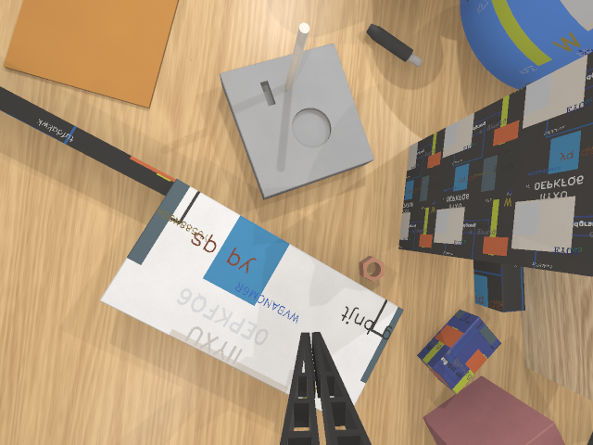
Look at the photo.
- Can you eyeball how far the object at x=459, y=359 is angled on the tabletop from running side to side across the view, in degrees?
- 42 degrees
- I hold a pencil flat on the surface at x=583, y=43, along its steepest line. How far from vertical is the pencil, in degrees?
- 2 degrees
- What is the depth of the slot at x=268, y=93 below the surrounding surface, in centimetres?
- 0.5cm
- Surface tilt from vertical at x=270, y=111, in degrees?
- 90 degrees
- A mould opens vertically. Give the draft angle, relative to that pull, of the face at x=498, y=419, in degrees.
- 0 degrees
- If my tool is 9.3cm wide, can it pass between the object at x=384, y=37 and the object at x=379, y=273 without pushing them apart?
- Yes
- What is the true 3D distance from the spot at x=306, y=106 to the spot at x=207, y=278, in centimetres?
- 12.9cm
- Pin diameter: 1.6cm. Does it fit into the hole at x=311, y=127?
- Yes
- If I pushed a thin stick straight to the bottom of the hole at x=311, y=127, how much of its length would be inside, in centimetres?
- 0.3cm
